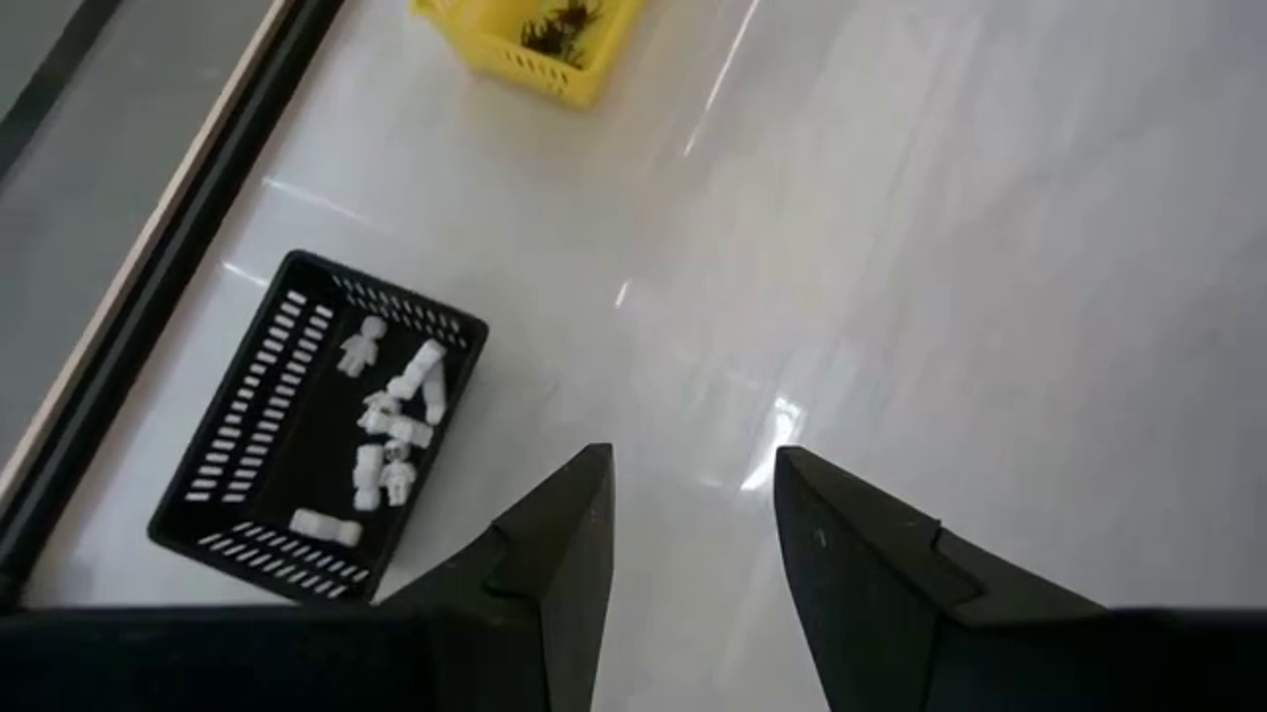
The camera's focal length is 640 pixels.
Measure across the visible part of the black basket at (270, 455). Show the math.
True size: about 15.5 cm
Edge pixels: (251, 582), (384, 284)
Apparent size = sqrt((384 - 251)^2 + (582 - 284)^2) = 326 px
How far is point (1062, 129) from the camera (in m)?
0.399
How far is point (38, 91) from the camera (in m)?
1.323
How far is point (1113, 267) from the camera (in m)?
0.384
